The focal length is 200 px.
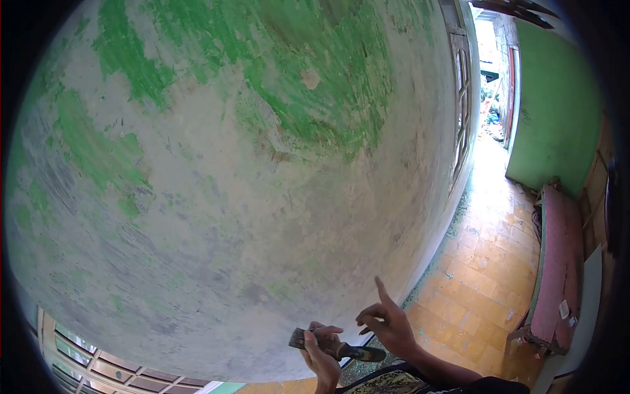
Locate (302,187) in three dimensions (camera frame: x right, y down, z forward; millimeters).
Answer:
(-13, -25, 258)

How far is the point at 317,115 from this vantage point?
0.756ft

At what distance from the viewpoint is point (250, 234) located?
22.9 cm

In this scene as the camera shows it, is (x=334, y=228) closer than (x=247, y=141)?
No

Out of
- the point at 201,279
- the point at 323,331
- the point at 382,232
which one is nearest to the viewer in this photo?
the point at 201,279

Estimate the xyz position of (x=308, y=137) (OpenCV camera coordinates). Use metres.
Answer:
(-0.006, -0.083, 0.234)

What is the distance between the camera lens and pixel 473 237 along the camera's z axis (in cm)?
163.5

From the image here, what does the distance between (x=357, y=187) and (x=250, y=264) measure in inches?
8.40

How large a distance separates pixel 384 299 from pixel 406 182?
315mm

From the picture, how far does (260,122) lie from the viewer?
186 mm

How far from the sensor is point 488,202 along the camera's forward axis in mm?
1745

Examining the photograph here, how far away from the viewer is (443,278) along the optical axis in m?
1.526

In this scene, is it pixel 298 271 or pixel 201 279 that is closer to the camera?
pixel 201 279

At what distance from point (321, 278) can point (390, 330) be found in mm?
167

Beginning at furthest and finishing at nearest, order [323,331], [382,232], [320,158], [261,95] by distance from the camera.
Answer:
[382,232] → [323,331] → [320,158] → [261,95]

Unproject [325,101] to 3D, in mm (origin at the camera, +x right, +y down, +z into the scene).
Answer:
(16, -133, 228)

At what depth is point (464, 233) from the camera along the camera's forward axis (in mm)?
1717

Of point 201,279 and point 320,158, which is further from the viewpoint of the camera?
point 320,158

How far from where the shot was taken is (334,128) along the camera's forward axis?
25.6cm

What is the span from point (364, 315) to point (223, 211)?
0.994 feet

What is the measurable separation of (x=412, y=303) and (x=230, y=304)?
1.751 metres

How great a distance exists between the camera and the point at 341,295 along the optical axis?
48.1cm

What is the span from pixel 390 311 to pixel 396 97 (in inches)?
15.74
